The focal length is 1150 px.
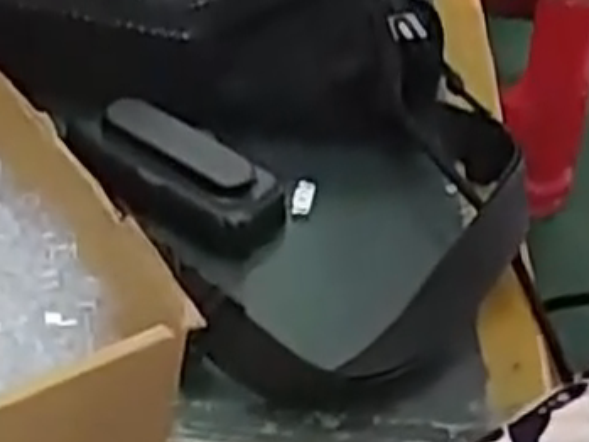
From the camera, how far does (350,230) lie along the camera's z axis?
1.795ft

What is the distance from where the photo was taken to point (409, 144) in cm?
57.9

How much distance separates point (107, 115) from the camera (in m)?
0.533

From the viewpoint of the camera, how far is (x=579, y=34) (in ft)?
4.986

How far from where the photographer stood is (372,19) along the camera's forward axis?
580 millimetres

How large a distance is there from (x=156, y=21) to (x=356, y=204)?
0.131 m

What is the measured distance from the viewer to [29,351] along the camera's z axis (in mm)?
415

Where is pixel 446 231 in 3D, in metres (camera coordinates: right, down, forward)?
(0.072, 0.005, 0.553)

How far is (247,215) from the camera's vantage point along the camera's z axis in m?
0.517

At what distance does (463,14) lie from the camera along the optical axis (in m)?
0.711

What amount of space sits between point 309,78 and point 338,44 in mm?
24

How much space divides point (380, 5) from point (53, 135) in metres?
0.198

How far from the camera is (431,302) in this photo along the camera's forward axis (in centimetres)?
49.2

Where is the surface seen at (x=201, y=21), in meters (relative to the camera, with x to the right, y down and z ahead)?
(-0.045, -0.096, 0.551)

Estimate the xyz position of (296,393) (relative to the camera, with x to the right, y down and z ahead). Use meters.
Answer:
(0.000, 0.069, 0.458)

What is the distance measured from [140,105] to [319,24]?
0.099 m

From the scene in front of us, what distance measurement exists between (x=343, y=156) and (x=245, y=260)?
0.268ft
